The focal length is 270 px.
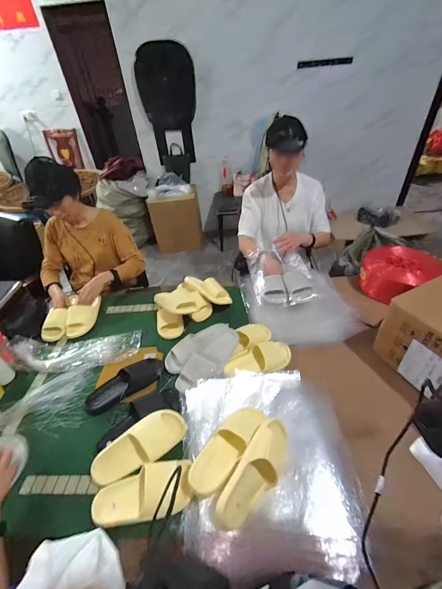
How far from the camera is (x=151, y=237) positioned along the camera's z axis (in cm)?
234.4

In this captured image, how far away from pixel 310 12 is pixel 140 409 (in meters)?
2.344

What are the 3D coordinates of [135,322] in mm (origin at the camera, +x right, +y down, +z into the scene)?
(-346, 111, 1098)

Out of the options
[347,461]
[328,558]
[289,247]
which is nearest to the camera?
[328,558]

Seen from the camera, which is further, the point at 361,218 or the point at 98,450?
the point at 361,218

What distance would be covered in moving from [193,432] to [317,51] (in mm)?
2295

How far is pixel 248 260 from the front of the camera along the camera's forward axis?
1.207 meters

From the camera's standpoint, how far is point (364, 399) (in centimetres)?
81.0

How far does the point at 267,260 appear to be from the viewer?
114.2 centimetres

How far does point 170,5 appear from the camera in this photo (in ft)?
5.275

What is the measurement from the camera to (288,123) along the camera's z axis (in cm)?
106.3

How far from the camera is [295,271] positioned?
42.78 inches

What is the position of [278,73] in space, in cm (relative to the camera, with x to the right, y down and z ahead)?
(38.8, -149.9, 184.3)

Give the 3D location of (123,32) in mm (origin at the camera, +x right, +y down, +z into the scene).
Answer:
(-602, -1626, 1688)

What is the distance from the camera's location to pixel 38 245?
1507 mm

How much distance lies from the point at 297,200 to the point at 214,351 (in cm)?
79.2

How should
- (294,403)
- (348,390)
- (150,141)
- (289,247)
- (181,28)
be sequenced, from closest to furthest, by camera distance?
(294,403) < (348,390) < (289,247) < (181,28) < (150,141)

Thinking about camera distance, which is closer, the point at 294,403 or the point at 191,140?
the point at 294,403

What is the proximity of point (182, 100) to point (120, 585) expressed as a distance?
239.5 cm

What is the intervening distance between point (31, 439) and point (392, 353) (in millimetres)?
1068

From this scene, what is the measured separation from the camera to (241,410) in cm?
73.7

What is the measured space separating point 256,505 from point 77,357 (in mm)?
736

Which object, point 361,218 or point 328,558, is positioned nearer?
point 328,558
